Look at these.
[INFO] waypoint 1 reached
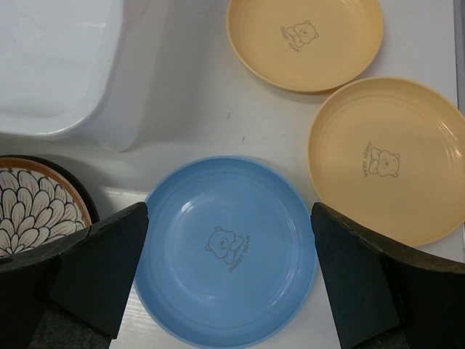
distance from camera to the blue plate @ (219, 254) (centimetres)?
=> 32.3 cm
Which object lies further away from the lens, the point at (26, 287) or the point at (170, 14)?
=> the point at (170, 14)
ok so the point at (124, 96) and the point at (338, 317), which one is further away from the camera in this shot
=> the point at (124, 96)
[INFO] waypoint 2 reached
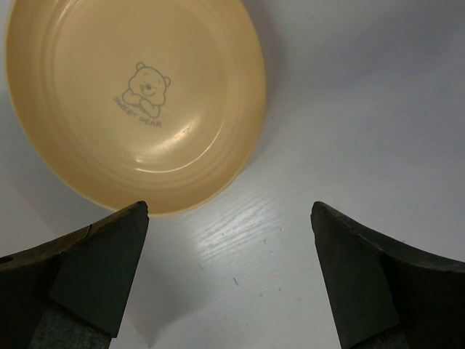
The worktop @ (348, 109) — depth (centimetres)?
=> 21.5 cm
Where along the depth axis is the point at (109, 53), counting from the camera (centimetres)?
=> 22.0 cm
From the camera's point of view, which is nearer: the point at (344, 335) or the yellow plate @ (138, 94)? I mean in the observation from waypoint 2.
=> the point at (344, 335)
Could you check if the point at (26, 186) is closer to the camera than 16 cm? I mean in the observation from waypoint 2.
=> nope
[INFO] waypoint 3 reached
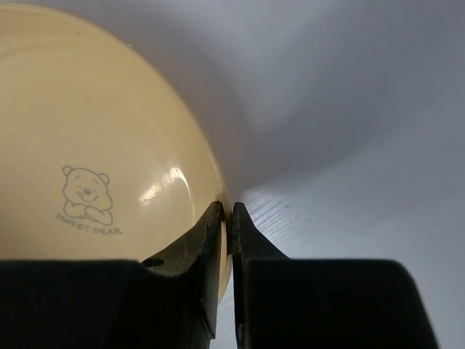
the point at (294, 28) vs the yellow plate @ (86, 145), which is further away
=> the yellow plate @ (86, 145)
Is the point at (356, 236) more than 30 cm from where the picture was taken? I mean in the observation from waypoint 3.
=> nope
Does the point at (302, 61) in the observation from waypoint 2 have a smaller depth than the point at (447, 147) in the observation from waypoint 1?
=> yep
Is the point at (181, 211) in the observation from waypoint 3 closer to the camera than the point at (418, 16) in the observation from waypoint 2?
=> yep
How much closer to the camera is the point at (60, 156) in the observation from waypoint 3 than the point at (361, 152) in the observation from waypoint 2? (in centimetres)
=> 6.1 cm
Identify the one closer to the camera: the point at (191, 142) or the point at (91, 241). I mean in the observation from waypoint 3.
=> the point at (191, 142)
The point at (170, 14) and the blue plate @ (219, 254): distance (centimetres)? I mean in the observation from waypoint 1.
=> 32.7 cm
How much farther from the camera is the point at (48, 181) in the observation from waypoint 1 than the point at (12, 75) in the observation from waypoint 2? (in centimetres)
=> 9.7 cm
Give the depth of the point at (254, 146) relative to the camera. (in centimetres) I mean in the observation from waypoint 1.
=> 35.2 cm
